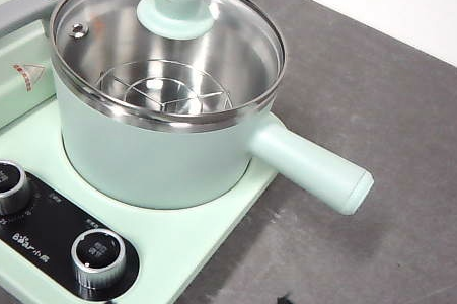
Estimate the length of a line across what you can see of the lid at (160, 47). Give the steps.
Actual size ≈ 15.4 cm
Opposite edges: (54, 47), (284, 47)
Size in the image = 284 − 54 = 230 px
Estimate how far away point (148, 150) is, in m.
0.281
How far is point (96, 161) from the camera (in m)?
0.308
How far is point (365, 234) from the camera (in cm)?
41.5
